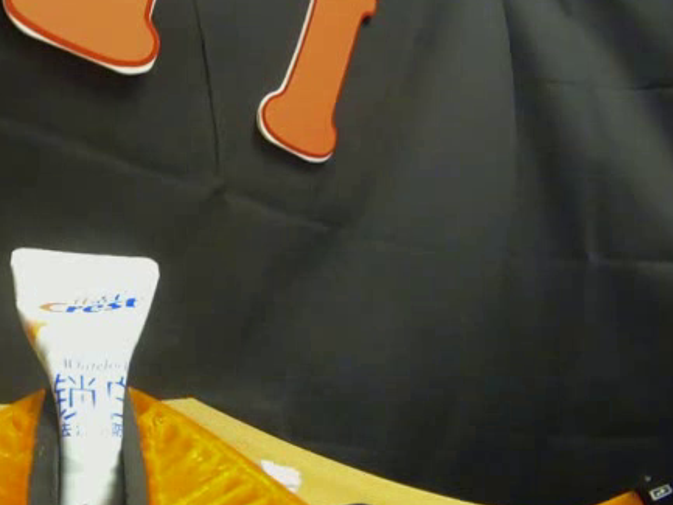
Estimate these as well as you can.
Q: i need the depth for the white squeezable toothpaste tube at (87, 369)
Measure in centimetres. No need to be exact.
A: 12 centimetres.
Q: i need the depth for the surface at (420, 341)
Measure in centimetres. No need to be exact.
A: 103 centimetres.
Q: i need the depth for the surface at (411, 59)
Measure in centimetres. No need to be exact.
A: 81 centimetres.
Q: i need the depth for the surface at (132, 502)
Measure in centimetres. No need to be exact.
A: 8 centimetres.
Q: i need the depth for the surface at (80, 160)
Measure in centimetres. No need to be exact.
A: 39 centimetres.
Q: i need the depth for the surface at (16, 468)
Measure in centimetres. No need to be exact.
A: 8 centimetres.
